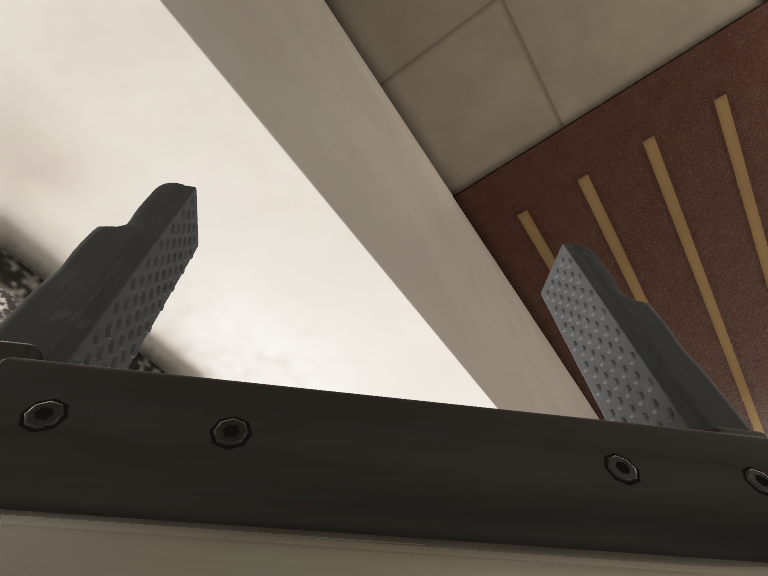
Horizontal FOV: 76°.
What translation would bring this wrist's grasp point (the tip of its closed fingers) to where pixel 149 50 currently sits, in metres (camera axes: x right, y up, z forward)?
(-0.162, 0.151, 0.187)

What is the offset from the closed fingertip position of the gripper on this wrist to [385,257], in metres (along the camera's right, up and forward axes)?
(0.002, 0.016, 0.317)

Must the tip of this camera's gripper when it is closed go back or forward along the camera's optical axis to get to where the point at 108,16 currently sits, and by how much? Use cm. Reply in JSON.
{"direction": "forward", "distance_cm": 17.5}

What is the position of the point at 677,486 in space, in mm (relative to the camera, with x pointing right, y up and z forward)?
(38, -26, 64)

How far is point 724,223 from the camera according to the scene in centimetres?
141.3

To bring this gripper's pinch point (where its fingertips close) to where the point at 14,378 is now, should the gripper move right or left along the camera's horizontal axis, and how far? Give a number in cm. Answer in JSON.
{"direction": "left", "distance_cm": 4.4}

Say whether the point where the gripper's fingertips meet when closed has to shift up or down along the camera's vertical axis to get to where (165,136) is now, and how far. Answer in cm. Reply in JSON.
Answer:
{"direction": "up", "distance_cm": 10.2}

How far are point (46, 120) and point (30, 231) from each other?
104 mm

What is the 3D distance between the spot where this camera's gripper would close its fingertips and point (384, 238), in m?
0.351

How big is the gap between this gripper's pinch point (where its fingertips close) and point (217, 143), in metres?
0.276

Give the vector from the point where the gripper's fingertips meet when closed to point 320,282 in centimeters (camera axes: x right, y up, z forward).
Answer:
(-5.8, -0.9, 29.9)

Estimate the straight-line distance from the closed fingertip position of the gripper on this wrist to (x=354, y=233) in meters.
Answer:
0.276

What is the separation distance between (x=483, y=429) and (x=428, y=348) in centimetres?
43.8

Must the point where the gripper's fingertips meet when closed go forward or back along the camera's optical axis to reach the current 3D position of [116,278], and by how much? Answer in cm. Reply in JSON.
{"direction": "back", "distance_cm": 5.3}

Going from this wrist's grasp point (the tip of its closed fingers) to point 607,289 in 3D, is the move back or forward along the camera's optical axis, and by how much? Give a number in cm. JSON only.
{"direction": "back", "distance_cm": 2.0}

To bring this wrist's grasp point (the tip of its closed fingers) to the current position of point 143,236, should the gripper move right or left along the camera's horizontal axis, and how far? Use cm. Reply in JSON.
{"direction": "left", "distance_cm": 5.5}

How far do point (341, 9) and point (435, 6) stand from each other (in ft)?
0.692

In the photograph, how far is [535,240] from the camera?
1422 millimetres

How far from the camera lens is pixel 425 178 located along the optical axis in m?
1.031

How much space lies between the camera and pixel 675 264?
4.883 ft
